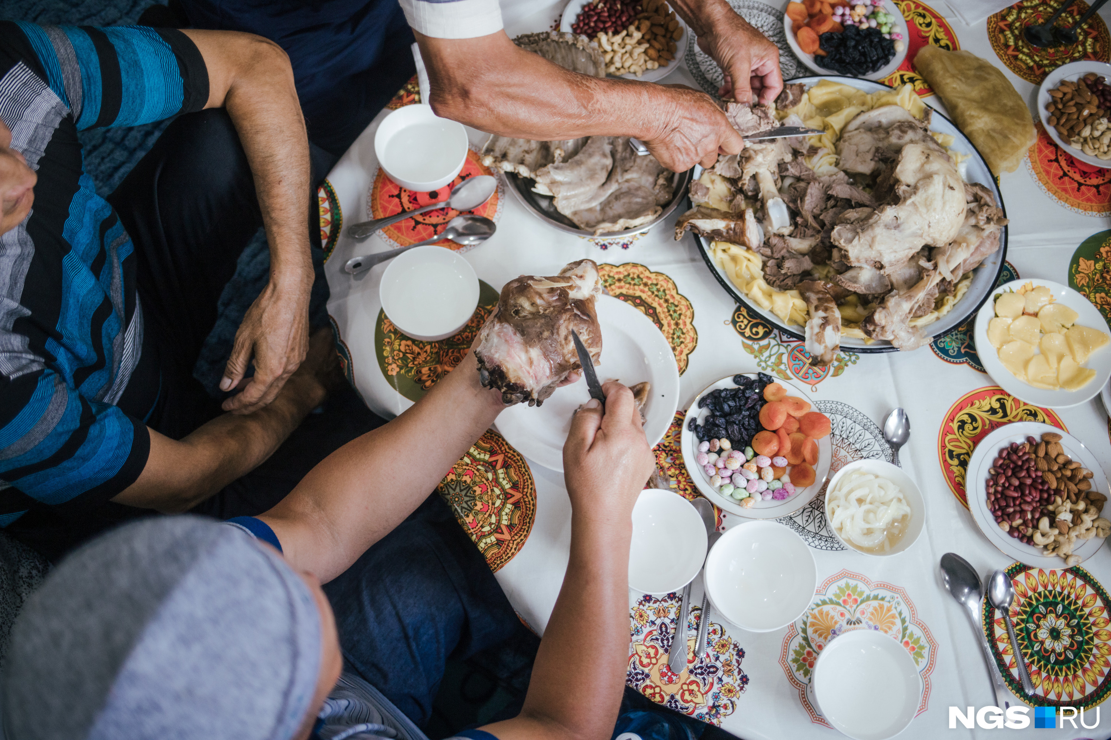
est. distance the large platter of boiled meat at (851, 221) to the boiled lamb meat at (540, 333) = 40.4 centimetres.
true width of the large platter of boiled meat at (851, 221) = 39.1 centimetres.
the boiled lamb meat at (540, 333) - width = 12.7 centimetres.
